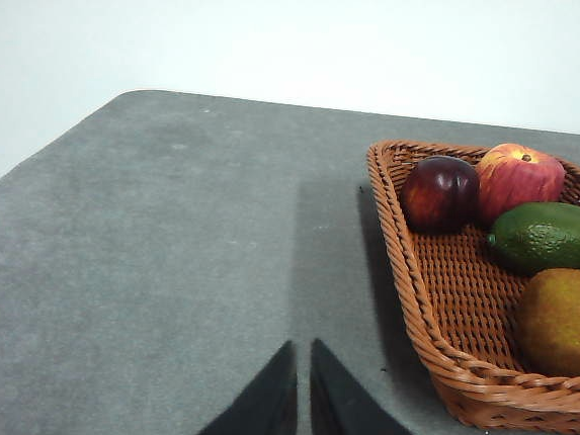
camera range to the brownish-orange fruit at column 570, row 322 - 9.5 inches.
depth reading for the green fruit at column 547, row 236 - 12.7 inches.
grip width for the dark purple fruit at column 440, row 193 - 2.3 inches.
